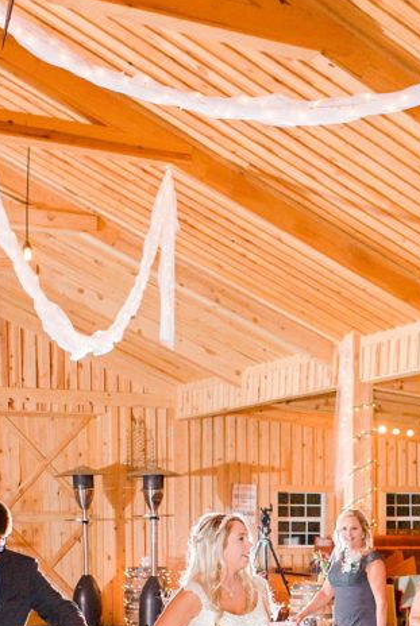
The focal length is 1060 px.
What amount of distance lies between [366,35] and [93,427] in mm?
9470

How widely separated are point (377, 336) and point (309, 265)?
1.27 m

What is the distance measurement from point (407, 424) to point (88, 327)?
504 cm

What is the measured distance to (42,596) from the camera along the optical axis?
4289mm

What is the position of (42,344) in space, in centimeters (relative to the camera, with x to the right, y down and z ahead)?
(-225, 44, 1448)

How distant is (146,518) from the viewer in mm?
14531

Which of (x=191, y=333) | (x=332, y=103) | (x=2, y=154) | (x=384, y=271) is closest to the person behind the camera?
(x=332, y=103)

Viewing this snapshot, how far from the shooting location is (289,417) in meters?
15.6

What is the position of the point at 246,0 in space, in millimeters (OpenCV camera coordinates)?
(197, -1637, 5787)

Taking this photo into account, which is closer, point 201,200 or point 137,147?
point 137,147

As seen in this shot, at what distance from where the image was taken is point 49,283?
1335 centimetres

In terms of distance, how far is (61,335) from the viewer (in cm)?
635

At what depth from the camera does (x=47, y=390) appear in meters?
14.3

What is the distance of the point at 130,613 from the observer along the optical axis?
44.9 ft

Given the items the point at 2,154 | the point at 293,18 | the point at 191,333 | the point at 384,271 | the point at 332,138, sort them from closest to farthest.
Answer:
the point at 293,18 < the point at 332,138 < the point at 384,271 < the point at 2,154 < the point at 191,333

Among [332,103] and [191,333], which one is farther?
[191,333]

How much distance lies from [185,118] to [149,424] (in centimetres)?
766

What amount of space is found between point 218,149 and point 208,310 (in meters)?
4.20

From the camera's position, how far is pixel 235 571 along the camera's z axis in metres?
4.07

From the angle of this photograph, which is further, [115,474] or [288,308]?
[115,474]

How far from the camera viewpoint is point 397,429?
15022 mm

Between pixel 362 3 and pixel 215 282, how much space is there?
557 centimetres

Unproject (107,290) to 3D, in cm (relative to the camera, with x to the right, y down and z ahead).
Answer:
(-122, -25, 1286)
